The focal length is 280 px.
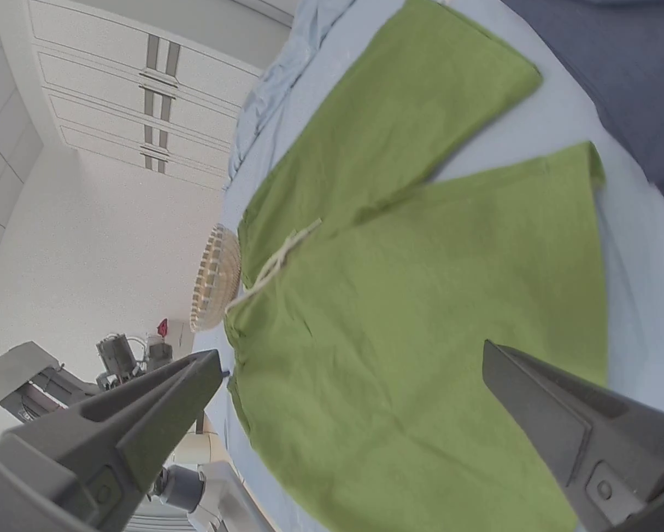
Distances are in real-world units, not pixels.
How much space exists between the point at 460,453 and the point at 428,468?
25 millimetres

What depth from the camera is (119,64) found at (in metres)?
1.104

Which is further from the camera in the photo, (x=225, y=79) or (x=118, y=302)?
(x=118, y=302)

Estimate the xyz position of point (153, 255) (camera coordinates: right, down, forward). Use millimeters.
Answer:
(-1880, -49, 2721)

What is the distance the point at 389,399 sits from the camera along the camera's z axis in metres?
0.176

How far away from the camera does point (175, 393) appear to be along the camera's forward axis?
0.070 metres

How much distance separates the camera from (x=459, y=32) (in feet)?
0.572

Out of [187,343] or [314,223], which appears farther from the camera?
[187,343]

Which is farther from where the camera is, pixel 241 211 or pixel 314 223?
pixel 241 211

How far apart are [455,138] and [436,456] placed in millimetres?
191

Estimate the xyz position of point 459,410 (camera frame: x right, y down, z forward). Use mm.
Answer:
(62, 74, 131)

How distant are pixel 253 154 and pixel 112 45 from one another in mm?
1155

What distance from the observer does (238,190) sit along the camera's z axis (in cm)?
100.7

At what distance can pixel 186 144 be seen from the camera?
1.833 metres

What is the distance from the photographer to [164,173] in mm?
2223

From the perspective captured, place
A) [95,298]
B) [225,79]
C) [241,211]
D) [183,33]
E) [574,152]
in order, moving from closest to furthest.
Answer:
[574,152]
[241,211]
[183,33]
[225,79]
[95,298]

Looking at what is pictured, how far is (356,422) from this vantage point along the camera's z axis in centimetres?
19.9

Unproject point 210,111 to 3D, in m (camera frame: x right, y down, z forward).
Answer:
(-0.765, -0.918, 1.501)

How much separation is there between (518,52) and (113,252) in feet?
10.997

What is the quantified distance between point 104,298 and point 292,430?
3.296 metres

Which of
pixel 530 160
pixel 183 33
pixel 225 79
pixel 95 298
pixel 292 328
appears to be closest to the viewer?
pixel 530 160

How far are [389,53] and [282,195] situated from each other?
0.768ft

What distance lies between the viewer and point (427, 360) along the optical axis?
0.500ft
